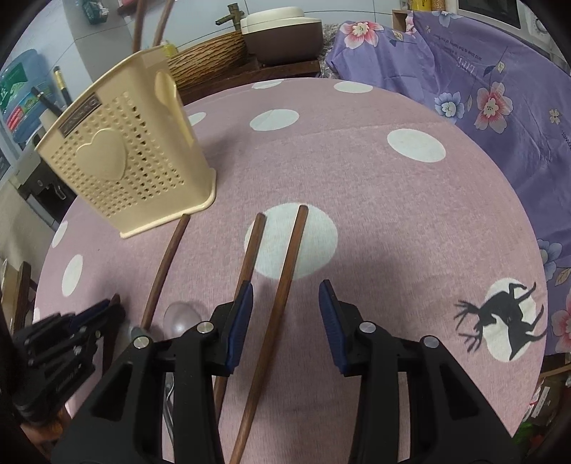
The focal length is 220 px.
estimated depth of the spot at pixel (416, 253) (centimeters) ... 14
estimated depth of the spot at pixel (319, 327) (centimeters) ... 12
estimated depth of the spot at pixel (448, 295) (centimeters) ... 11
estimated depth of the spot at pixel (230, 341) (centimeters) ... 7
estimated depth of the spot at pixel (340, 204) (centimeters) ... 18
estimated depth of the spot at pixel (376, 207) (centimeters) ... 17
